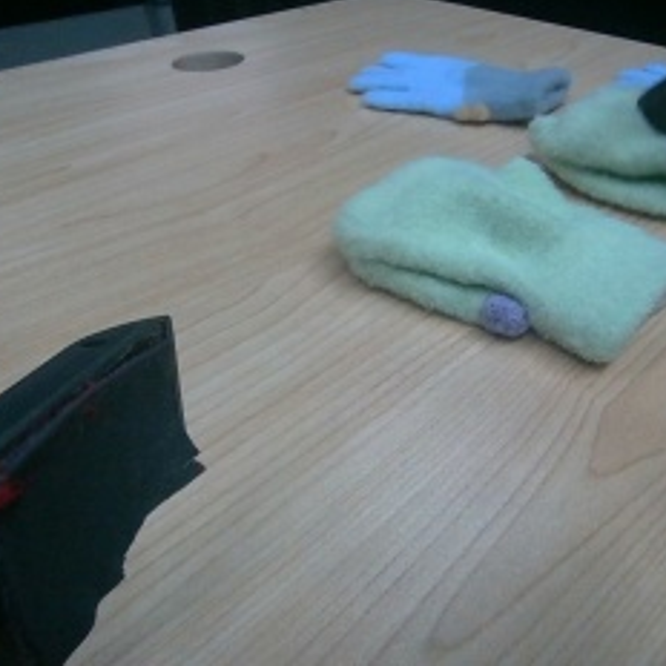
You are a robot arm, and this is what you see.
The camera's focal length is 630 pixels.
**If the photo is cropped starting at the lower edge, would the pale green fuzzy glove at 463,236 be removed before the fluffy blue monster glove at 466,90?**
Yes.

**Cutting a taut straight cable from the camera to each object, which object, the pale green fuzzy glove at 463,236 or the fluffy blue monster glove at 466,90, gets the shorter cable?**
The pale green fuzzy glove.

**First claim: the pale green fuzzy glove at 463,236 is nearer the camera than the fluffy blue monster glove at 466,90. Second claim: the fluffy blue monster glove at 466,90 is nearer the camera than the pale green fuzzy glove at 463,236. Which is true, the first claim or the second claim?**
The first claim.

